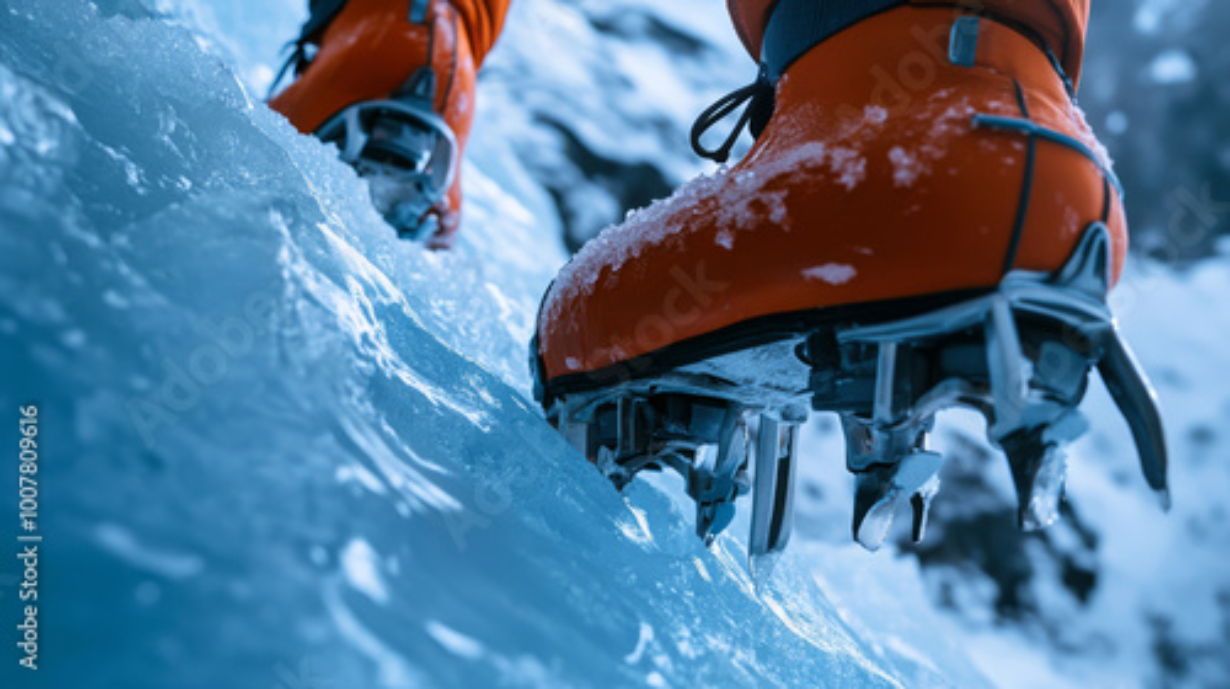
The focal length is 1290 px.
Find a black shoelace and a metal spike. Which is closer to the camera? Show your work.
Black shoelace: pixel (731, 104), depth ≈ 71.9 cm
Metal spike: pixel (1137, 412), depth ≈ 48.7 cm
Compare the depths: 48.7 < 71.9
Closer: metal spike
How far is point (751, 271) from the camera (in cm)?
52.8
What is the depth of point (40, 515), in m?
0.365
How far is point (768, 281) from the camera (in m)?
0.522
